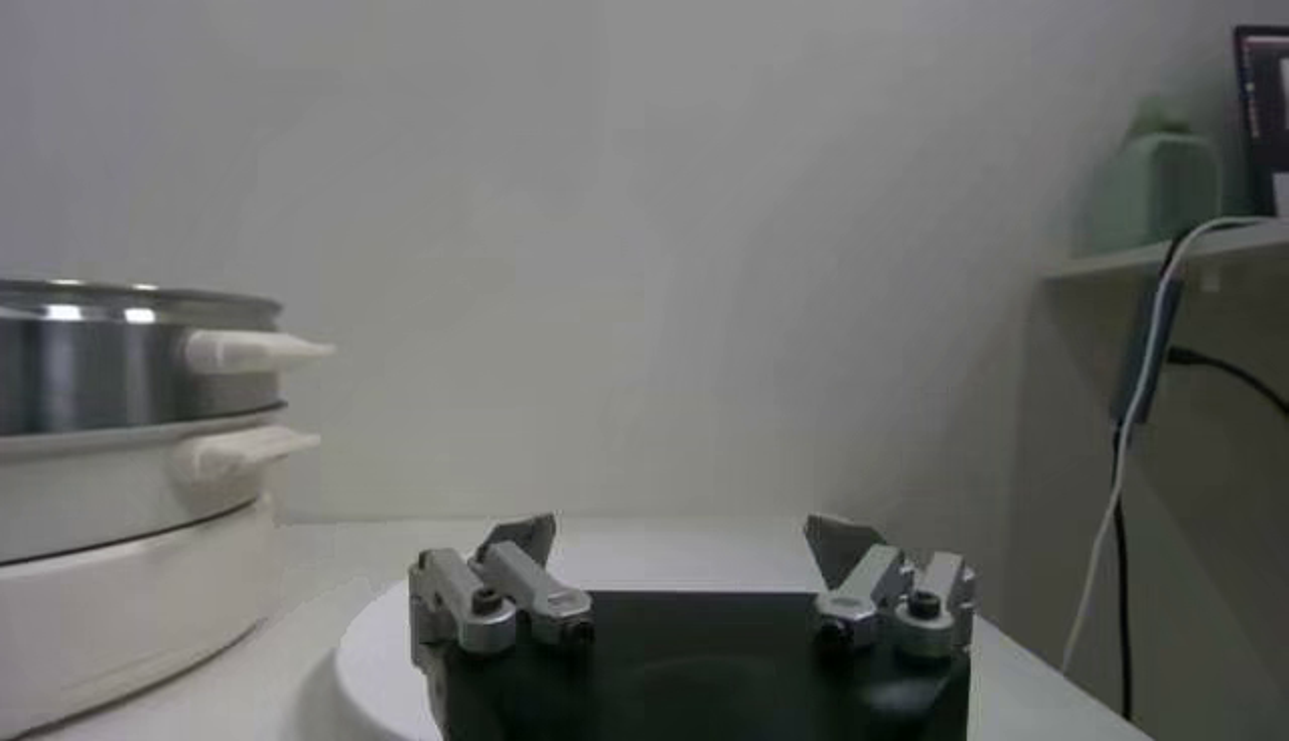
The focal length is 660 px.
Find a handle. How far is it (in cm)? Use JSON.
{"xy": [222, 351], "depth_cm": 36.5}
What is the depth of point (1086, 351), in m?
0.85
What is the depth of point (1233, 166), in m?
0.86
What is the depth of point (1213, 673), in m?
0.91
